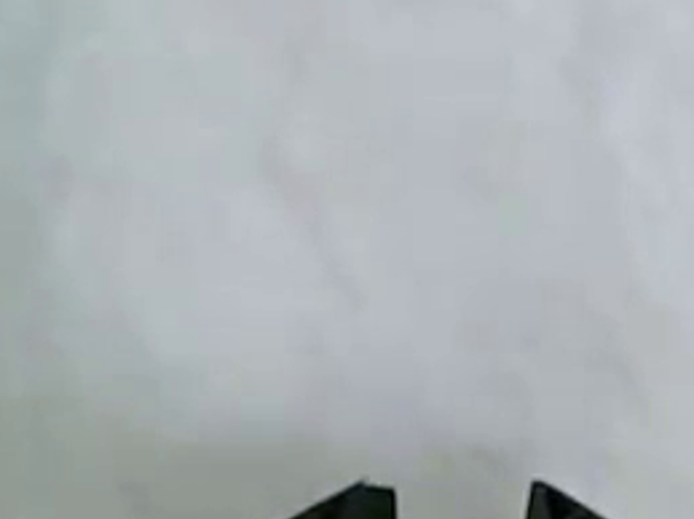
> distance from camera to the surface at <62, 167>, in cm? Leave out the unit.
15.0
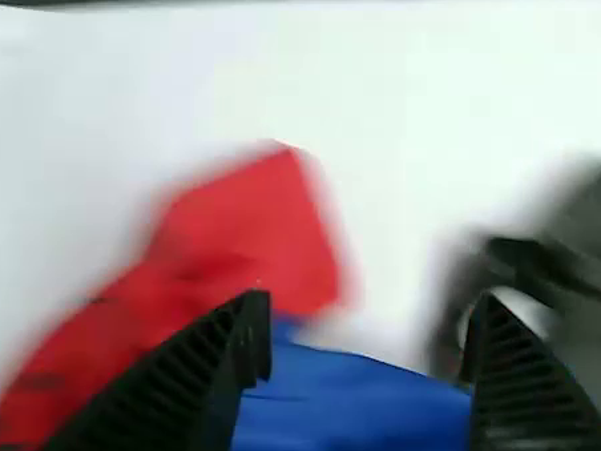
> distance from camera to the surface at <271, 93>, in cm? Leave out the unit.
38.6
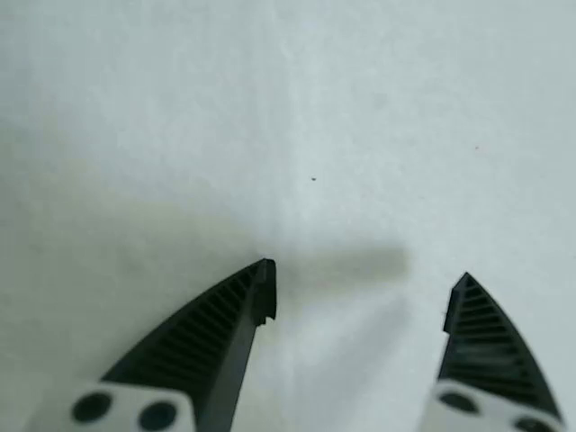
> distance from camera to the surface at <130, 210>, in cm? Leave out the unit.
11.7
